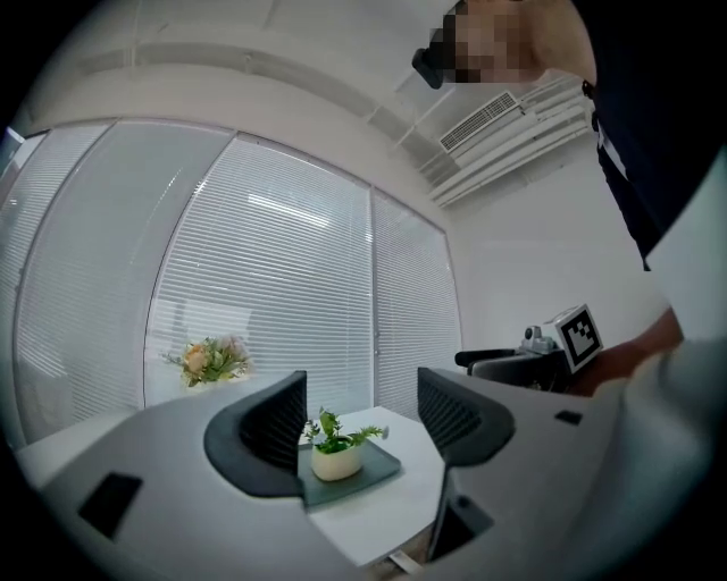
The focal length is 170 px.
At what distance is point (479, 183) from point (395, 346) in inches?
74.26

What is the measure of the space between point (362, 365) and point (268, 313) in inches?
21.14

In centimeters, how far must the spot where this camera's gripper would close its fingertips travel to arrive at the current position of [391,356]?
93.2

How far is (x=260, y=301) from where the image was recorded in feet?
2.14

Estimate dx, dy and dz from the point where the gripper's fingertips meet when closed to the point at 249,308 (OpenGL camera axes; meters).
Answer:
(-0.482, -0.024, -0.509)

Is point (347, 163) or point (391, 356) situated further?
point (347, 163)

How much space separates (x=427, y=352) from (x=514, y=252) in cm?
125.8

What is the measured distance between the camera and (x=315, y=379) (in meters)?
0.70

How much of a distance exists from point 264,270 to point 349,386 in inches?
27.00

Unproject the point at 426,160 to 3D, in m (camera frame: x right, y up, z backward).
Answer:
(0.841, 1.763, -1.921)

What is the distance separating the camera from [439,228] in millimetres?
1718

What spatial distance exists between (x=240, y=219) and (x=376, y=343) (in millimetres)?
940

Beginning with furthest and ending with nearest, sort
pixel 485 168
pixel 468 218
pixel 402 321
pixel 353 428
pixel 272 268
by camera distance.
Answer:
pixel 468 218, pixel 485 168, pixel 402 321, pixel 272 268, pixel 353 428

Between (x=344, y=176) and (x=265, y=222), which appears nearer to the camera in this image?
(x=265, y=222)

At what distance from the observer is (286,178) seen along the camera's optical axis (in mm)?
838

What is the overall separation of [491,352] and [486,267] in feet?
5.38

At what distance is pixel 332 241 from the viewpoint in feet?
3.05

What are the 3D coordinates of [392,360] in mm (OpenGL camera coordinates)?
(164, -423, -960)

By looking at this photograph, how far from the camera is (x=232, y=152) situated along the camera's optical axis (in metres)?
0.66

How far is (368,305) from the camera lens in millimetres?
968

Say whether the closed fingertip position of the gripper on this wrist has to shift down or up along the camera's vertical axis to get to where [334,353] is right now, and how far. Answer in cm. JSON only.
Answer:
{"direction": "down", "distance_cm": 25.9}

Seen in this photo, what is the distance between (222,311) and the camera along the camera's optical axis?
0.55 metres

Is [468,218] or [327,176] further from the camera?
[468,218]

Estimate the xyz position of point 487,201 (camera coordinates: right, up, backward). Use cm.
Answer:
(140.4, 100.8, -156.8)

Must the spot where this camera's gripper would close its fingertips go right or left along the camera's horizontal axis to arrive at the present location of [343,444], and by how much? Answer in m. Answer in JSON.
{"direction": "left", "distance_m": 0.059}

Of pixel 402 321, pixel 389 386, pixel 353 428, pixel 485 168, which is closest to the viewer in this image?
pixel 353 428

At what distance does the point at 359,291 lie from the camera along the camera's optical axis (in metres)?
0.96
